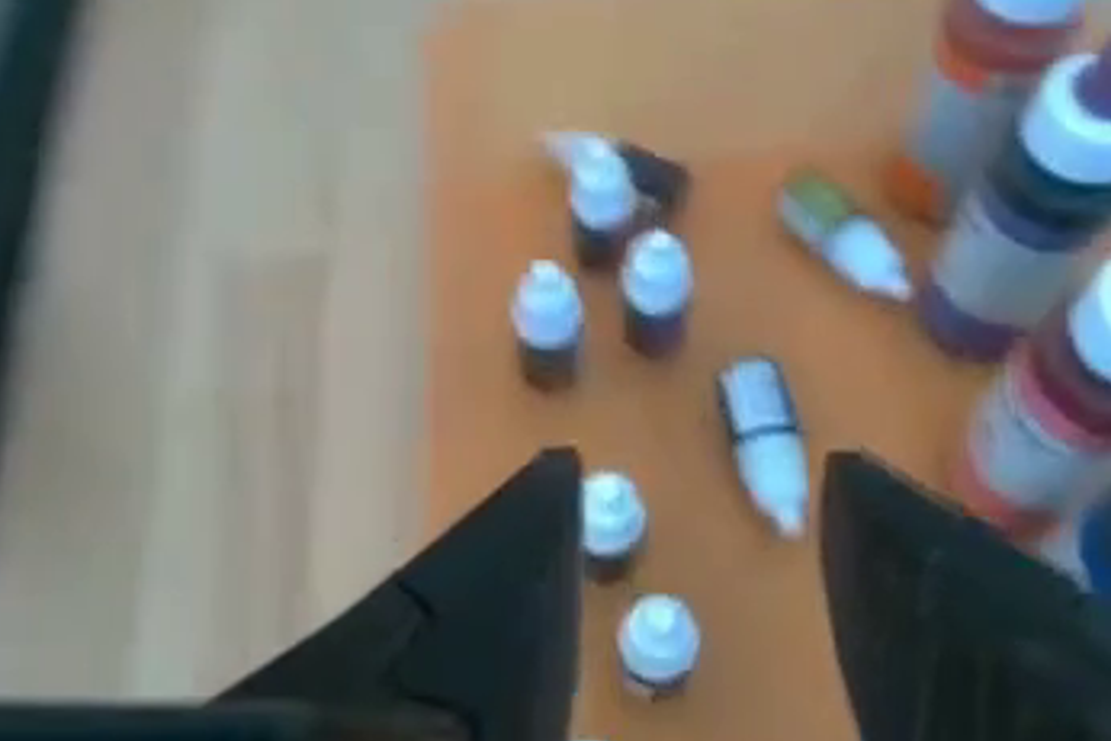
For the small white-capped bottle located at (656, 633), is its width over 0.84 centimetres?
yes
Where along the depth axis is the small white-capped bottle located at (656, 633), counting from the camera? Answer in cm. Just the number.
24.1
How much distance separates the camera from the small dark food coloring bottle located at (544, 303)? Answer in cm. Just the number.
28.0
